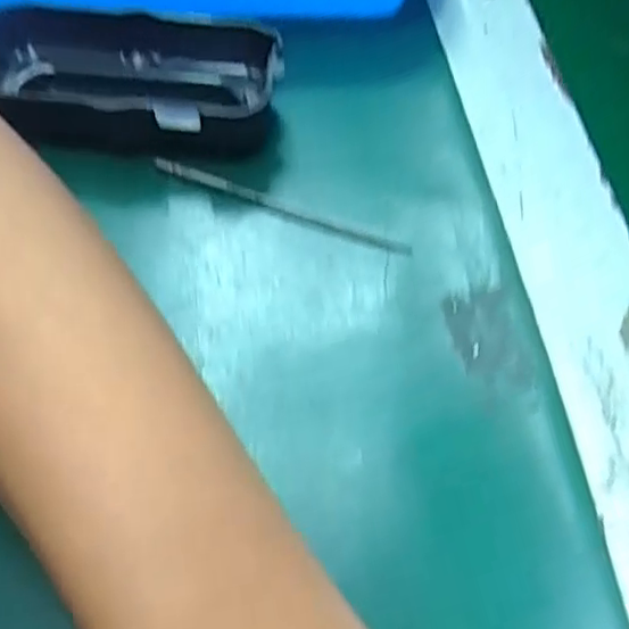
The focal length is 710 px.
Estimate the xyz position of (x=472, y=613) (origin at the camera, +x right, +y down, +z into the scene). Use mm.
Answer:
(41, 78, 180)

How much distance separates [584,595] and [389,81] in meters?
0.208

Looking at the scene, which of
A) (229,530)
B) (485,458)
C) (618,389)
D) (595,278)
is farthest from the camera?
(595,278)

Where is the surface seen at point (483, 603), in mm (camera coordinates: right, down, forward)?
(44, 75, 181)

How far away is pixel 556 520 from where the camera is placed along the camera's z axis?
0.193 metres

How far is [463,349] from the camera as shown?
22.3 centimetres

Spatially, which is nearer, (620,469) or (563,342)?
(620,469)

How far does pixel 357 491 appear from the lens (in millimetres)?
196

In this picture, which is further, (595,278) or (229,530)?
(595,278)

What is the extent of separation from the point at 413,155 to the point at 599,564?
0.158 meters

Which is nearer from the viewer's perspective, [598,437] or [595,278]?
[598,437]

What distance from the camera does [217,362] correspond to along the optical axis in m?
0.225

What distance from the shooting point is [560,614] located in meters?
0.181

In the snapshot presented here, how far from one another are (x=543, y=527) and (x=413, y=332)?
71 mm

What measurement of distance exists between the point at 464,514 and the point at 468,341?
0.186 ft

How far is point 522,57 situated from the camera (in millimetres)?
311

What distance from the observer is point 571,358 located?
0.226 meters

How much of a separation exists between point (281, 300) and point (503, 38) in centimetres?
17.1

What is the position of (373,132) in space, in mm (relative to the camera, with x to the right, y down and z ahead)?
(23, -69, 274)

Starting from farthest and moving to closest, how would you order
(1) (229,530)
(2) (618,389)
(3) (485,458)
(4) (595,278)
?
(4) (595,278)
(2) (618,389)
(3) (485,458)
(1) (229,530)

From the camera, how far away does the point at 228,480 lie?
0.151 meters

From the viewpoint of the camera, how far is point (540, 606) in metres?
0.181

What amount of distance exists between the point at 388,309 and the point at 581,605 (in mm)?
104
